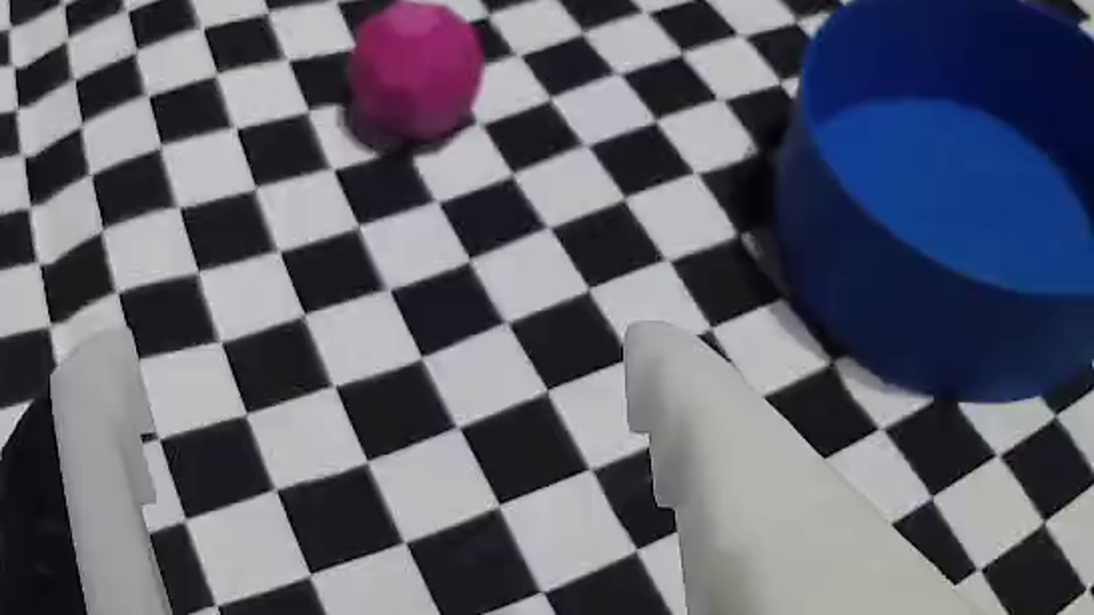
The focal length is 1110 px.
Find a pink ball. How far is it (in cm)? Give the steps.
Location: (419, 59)
Opposite edges: (398, 133), (433, 5)
Size in pixels = sqrt((433 - 398)^2 + (133 - 5)^2) = 133 px
Actual size: about 3.2 cm
Distance = focal length * actual size / size in pixels = 1110 * 3.2 / 133 = 26.7 cm
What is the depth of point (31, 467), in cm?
8.9
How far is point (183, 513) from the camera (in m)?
0.203
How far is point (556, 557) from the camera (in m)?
0.201
